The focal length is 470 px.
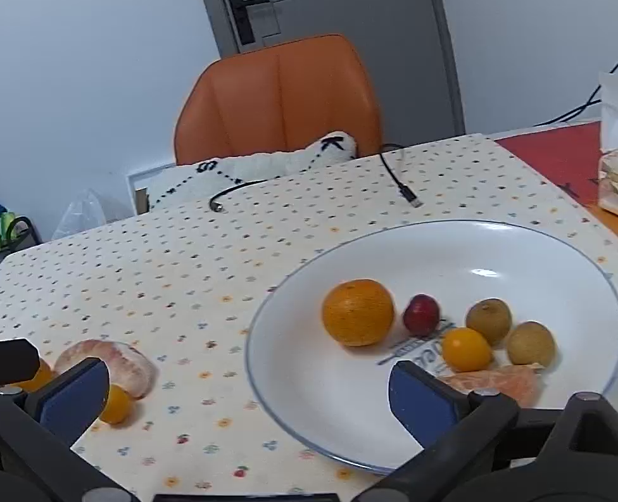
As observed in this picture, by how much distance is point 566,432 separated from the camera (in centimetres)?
7.2

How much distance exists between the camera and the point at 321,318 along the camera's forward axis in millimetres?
279

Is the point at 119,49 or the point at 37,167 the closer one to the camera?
the point at 119,49

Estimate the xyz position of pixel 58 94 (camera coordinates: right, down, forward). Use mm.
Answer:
(-983, -634, 1623)

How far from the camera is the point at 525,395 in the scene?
0.20m

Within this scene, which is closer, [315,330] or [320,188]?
[315,330]

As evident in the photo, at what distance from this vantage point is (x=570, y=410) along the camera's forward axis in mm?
80

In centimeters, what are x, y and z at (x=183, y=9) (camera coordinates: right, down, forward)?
(-44.5, -90.6, 155.4)

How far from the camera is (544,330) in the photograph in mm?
222

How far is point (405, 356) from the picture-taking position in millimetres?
266

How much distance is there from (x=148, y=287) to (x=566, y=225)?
0.38 meters

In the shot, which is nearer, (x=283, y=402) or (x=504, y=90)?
(x=283, y=402)

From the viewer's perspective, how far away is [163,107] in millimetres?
1707

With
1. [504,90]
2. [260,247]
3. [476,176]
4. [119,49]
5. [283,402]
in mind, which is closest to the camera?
[283,402]

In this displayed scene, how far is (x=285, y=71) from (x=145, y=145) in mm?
976

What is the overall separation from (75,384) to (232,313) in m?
0.25

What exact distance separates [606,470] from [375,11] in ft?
6.04

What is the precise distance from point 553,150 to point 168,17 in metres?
1.52

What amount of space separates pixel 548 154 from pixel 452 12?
52.69 inches

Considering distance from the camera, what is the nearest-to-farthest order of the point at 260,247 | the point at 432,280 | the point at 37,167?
the point at 432,280 → the point at 260,247 → the point at 37,167

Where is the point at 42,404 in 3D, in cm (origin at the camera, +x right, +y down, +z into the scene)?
(-5.6, 3.3, 8.5)

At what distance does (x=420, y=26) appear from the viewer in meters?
1.66

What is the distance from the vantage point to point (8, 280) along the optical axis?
20.69 inches
